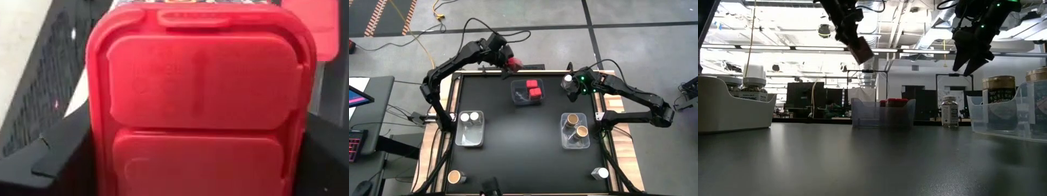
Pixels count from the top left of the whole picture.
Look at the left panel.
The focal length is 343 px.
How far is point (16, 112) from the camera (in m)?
1.253
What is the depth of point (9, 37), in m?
1.402
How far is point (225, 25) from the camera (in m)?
0.067
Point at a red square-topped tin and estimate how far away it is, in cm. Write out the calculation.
Position in the image: (200, 126)
Opposite edges: (90, 117), (306, 117)
Size in pixels = 306 - 90 = 216 px
True size ≈ 4.7 cm
Distance = focal length × true size / size in pixels = 343 × 4.7 / 216 = 7.5 cm
